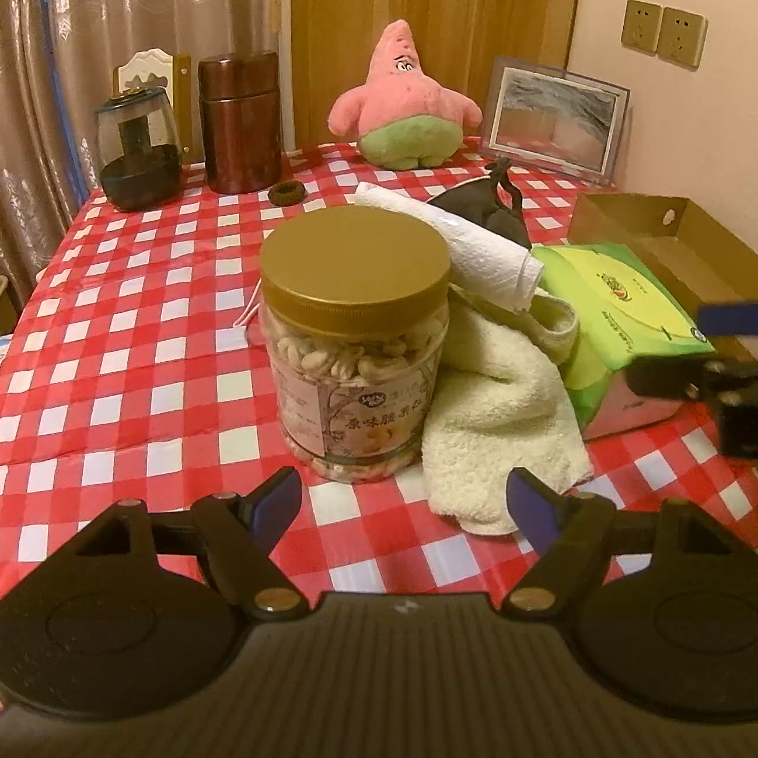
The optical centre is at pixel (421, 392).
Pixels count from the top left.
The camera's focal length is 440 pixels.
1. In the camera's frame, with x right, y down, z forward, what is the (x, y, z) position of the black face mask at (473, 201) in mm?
[45, -109, 266]
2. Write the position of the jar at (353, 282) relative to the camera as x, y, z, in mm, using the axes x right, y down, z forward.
[-21, -36, 179]
